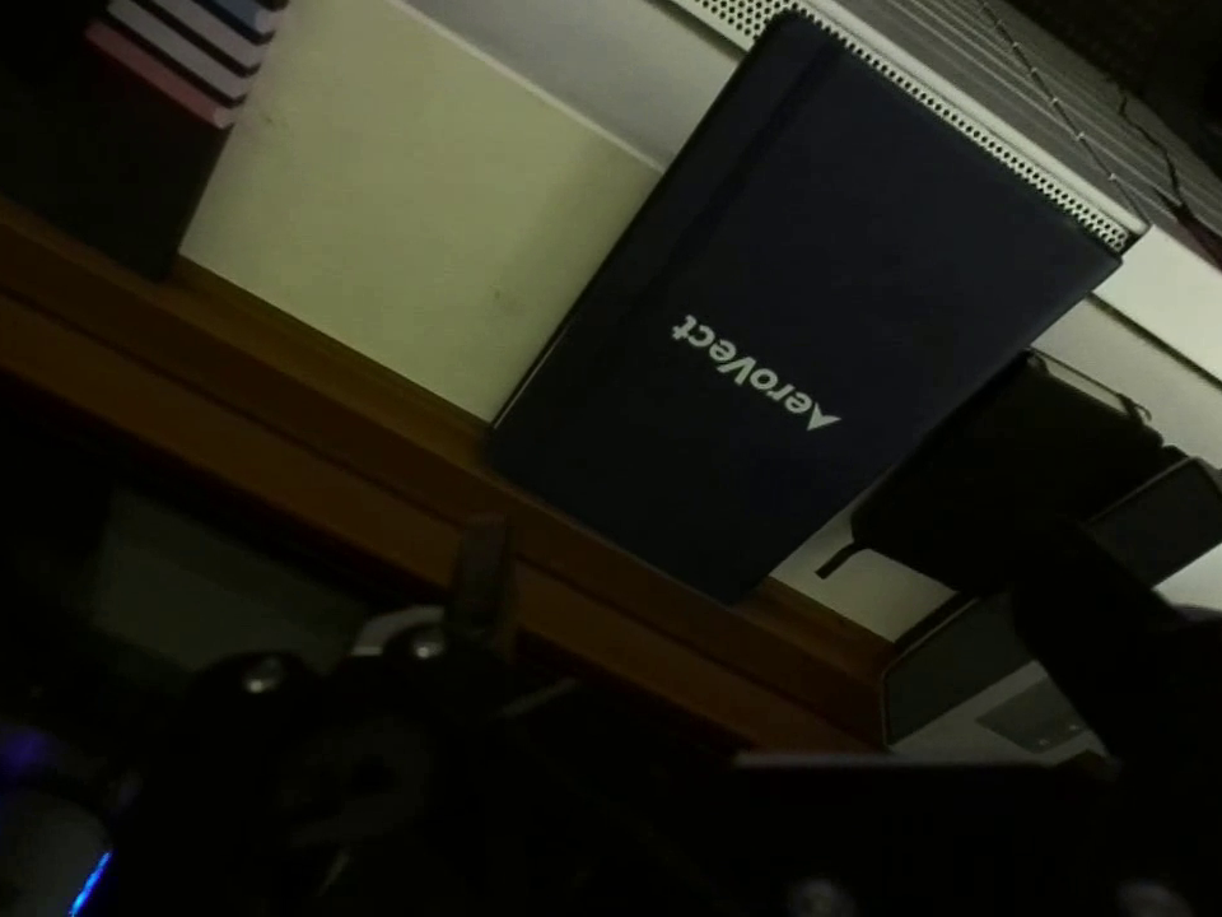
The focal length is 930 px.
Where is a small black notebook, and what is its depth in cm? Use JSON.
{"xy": [844, 265], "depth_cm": 32.7}
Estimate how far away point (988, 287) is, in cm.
32.4
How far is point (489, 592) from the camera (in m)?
0.131
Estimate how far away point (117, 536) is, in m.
0.401
